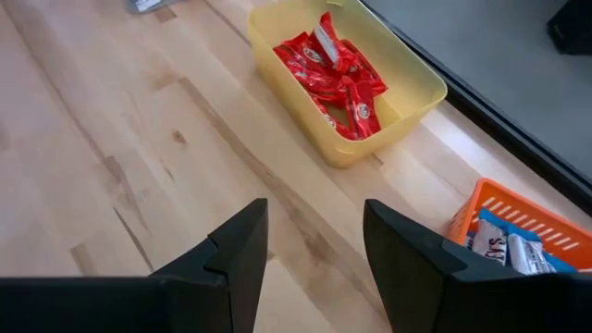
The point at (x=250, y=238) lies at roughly 0.075 metres from the camera.
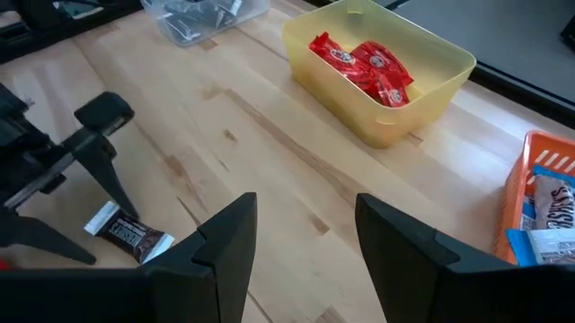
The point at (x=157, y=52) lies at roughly 0.439 metres from the camera.
